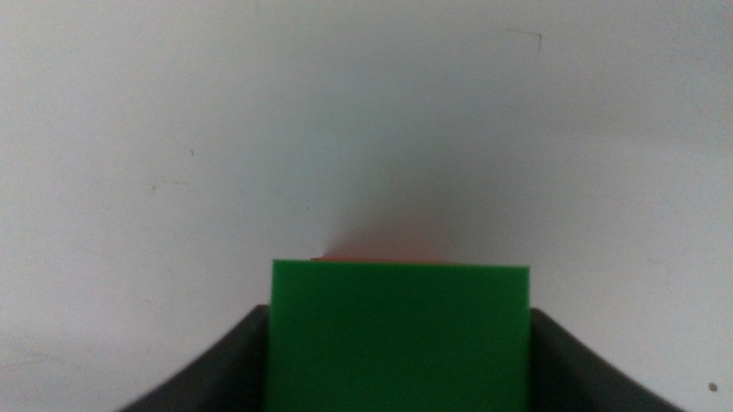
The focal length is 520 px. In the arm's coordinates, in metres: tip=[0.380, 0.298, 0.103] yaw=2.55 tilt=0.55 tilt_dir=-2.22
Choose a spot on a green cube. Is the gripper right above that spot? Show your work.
Green cube: pixel (400, 332)
Where the gripper would land: (390, 348)
Gap right in the image: about 0.000 m
Gap up in the image: about 0.004 m
Image right, in the arm's axes = (cos(yaw), sin(yaw)) = (cos(2.55), sin(2.55)) = (-0.830, 0.558)
Image up, in the arm's axes = (-sin(yaw), cos(yaw)) = (-0.558, -0.830)
Move = gap right * image right + gap up * image up = 0.000 * (-0.830, 0.558) + 0.004 * (-0.558, -0.830) = (-0.002, -0.003) m
Goal = tip + move = (0.380, 0.298) + (-0.002, -0.003) = (0.378, 0.295) m
Distance to move = sqrt((-0.002)^2 + (-0.003)^2) = 0.004 m
Lined up (within 0.02 m)? 0.004 < 0.02, so yes
